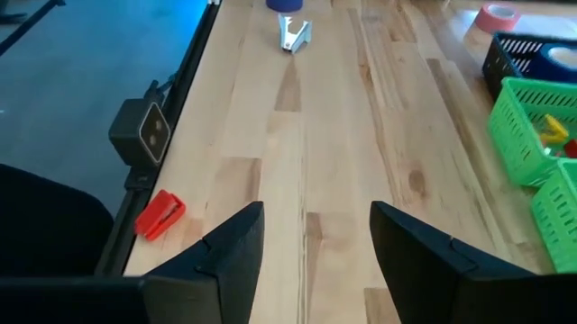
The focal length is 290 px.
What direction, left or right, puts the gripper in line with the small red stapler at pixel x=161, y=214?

left

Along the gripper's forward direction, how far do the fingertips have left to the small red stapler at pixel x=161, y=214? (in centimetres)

10.6 centimetres

